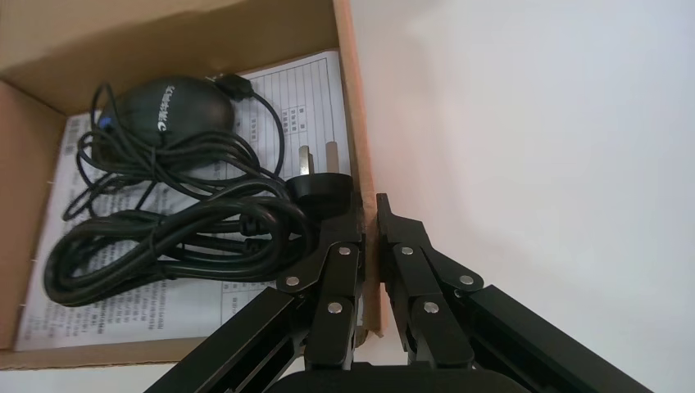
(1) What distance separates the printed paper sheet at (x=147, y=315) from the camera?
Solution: Roughly 21.1cm.
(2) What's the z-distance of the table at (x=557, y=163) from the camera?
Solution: Its depth is about 18.7cm.
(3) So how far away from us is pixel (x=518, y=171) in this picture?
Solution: 19.2cm, roughly.
